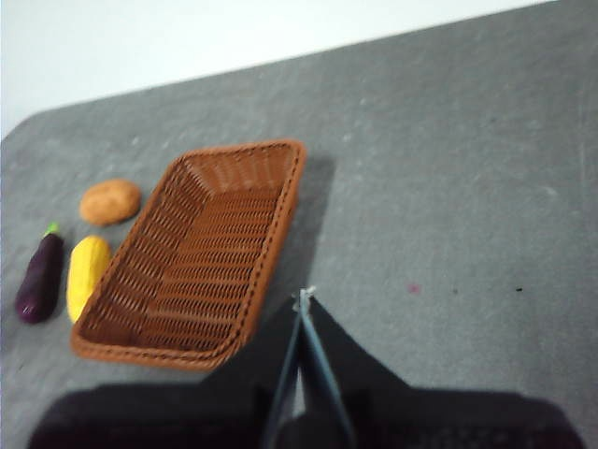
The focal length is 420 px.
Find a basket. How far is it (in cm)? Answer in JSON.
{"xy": [201, 252], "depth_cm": 50.7}
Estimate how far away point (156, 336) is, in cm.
44.5
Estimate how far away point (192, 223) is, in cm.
54.7
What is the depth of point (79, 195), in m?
0.685
